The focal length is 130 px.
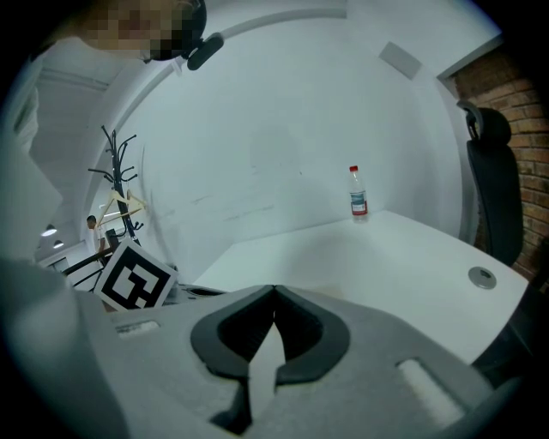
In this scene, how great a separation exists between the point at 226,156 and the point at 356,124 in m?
0.66

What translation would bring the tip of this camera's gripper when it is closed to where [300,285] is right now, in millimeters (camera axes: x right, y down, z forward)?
(64, 100, 167)

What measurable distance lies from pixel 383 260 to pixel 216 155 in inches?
31.38

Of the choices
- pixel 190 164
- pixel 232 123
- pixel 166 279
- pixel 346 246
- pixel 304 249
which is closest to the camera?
pixel 166 279

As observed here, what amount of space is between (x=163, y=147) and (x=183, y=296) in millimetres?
1010

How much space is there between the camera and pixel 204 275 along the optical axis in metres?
0.42

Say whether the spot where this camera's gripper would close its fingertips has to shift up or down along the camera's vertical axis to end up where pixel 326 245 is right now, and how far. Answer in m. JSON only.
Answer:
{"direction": "down", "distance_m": 0.038}

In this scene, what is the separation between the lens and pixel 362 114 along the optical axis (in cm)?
45.0

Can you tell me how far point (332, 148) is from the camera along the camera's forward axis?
1.699 ft

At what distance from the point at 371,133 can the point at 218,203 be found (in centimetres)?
85.7

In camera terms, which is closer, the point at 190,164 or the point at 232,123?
the point at 232,123

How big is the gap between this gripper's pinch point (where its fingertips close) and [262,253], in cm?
39.3

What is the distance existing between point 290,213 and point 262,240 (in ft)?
0.61

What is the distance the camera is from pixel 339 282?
243mm

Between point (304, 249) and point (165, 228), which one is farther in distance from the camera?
point (165, 228)

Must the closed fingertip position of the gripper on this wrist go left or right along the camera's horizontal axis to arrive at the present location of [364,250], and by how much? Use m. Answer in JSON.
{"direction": "right", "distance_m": 0.251}

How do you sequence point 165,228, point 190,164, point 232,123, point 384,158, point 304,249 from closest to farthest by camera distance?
point 304,249 < point 384,158 < point 232,123 < point 190,164 < point 165,228

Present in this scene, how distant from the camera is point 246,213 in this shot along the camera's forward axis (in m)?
0.65

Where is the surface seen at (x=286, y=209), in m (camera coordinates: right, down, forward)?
(0.050, -0.041, 0.614)

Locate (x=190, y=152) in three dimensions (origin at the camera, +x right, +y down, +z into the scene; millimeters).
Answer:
(-498, -384, 624)

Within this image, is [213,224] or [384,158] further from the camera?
[213,224]

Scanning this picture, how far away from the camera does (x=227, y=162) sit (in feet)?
1.99

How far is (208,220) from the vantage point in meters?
0.70

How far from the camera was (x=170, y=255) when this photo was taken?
83.8 centimetres

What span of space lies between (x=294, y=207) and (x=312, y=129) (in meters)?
0.38

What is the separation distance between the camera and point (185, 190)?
0.68 meters

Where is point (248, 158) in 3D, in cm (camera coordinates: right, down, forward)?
(-13.3, -29.1, 58.7)
